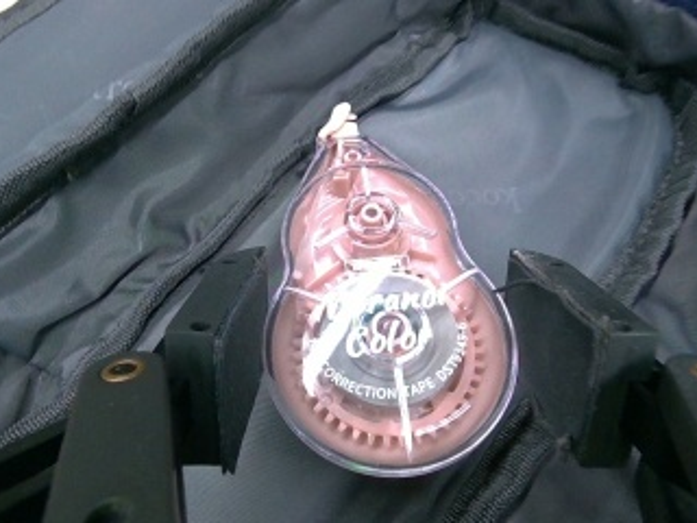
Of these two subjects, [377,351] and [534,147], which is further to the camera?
[534,147]

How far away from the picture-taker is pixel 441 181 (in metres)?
0.140

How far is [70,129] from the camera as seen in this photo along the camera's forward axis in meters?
0.109

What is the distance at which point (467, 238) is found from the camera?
0.134 meters

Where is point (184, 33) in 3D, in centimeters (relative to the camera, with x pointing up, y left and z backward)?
(6.0, 4.3, -12.3)

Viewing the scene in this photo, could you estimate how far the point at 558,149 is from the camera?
5.59 inches

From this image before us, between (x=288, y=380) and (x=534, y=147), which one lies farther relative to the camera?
(x=534, y=147)

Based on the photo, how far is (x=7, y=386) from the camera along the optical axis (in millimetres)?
113

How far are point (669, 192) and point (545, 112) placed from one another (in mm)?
43

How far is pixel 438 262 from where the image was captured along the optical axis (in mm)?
85

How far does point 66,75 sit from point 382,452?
0.134 meters

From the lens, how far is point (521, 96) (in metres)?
0.150

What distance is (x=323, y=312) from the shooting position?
78mm

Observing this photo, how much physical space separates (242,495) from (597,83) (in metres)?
0.159

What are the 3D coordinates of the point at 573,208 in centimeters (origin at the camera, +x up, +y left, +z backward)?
(1.5, -6.4, -13.4)

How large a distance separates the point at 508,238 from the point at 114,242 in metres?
0.106

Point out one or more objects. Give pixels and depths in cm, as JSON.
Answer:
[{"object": "correction tape", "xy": [388, 345], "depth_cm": 7.6}]

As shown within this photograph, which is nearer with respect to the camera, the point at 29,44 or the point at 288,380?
the point at 288,380
